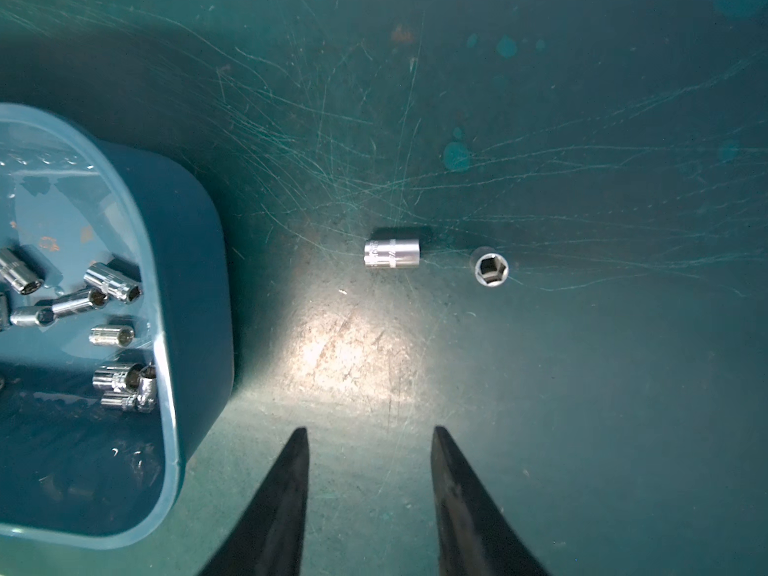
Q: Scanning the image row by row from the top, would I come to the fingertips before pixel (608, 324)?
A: no
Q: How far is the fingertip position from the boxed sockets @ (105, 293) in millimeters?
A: roughly 181 mm
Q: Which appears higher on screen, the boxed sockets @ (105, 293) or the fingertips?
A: the boxed sockets @ (105, 293)
